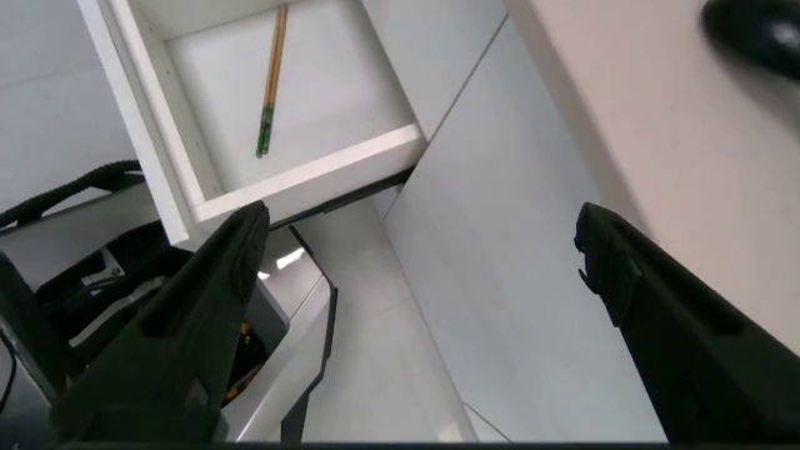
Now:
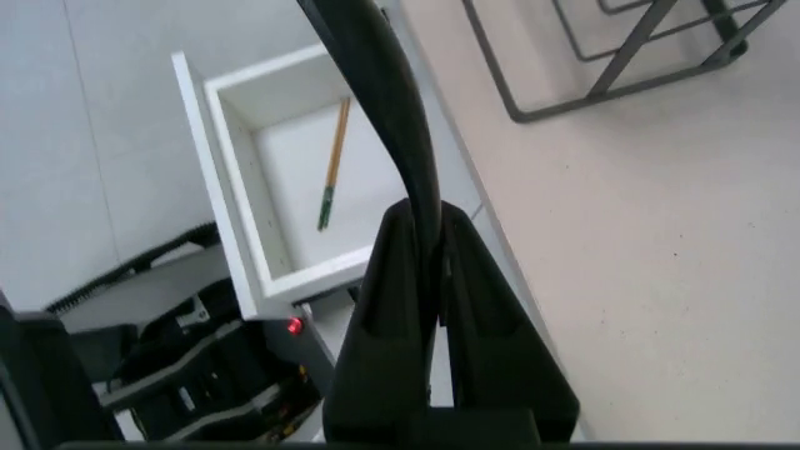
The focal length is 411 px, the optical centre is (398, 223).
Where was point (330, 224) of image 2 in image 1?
[271, 149]
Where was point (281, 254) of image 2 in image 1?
[214, 181]
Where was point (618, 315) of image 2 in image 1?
[694, 140]
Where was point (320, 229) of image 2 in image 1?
[259, 155]
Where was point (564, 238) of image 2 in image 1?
[625, 44]
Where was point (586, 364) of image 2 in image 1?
[663, 201]
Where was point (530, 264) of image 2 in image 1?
[586, 76]
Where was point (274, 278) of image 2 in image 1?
[208, 198]
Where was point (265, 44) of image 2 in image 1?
out of view
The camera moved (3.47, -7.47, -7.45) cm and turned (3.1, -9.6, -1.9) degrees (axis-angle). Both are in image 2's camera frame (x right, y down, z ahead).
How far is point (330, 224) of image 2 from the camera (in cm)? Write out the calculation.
In image 1: (271, 149)
Lens distortion: small
With the camera's turn undone = (271, 149) rotated by (-3.1, 9.6, 1.9) degrees = (346, 171)
Disparity in y = 171 - 224 = -53 px
Pixels from centre = 171 - 223 = -52 px
Depth = (focal length * move down - pixels from centre * move ahead) / disparity = (411 * (-7.47) - (-52) * (-7.45)) / (-53) = (-3070.17 - 387.4) / (-53) = -3457.57 / (-53) = 65.2 cm
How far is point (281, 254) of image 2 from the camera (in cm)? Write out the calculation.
In image 1: (214, 181)
Lens distortion: small
With the camera's turn undone = (214, 181) rotated by (-3.1, 9.6, 1.9) degrees = (293, 201)
Disparity in y = 201 - 254 = -53 px
Pixels from centre = 201 - 223 = -22 px
Depth = (focal length * move down - pixels from centre * move ahead) / disparity = (411 * (-7.47) - (-22) * (-7.45)) / (-53) = (-3070.17 - 163.9) / (-53) = -3234.07 / (-53) = 61.0 cm
